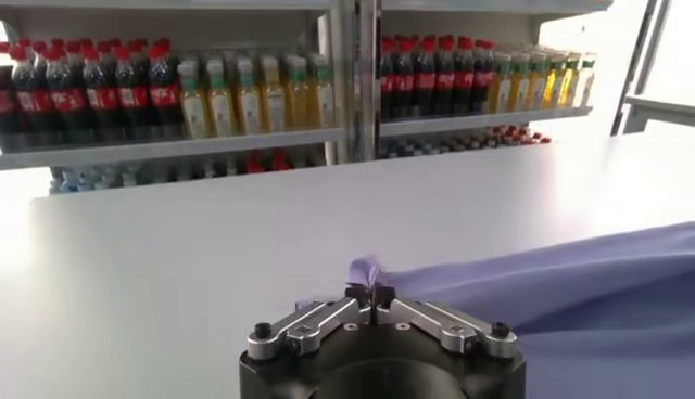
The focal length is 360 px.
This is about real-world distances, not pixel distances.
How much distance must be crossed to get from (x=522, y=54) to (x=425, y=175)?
37.09 inches

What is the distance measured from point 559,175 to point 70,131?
1.09 meters

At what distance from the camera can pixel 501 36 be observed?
4.964ft

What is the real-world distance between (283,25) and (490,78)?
724mm

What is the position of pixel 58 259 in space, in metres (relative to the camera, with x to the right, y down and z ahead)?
(-0.274, 0.051, 0.336)

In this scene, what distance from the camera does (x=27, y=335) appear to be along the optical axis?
0.25 meters

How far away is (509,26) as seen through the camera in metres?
1.51

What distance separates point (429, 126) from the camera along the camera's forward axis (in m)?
1.15

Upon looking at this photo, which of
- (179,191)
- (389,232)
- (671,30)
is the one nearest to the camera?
(389,232)

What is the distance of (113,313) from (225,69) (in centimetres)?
85.7

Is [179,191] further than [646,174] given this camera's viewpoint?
No

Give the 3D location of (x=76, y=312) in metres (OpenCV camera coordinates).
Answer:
(-0.208, 0.083, 0.273)

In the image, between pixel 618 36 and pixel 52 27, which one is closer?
pixel 52 27

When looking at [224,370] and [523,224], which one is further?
[523,224]

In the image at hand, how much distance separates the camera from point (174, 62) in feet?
3.31

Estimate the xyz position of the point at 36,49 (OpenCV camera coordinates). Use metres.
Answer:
(-0.814, -0.408, 0.930)

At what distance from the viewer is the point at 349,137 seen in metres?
1.05

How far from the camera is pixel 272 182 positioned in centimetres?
50.3

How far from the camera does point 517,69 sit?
1.20m

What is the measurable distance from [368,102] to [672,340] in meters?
0.82

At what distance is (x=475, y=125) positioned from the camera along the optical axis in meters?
1.20

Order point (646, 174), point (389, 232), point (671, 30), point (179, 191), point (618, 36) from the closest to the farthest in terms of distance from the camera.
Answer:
point (389, 232), point (179, 191), point (646, 174), point (618, 36), point (671, 30)

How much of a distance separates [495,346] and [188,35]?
1320 millimetres
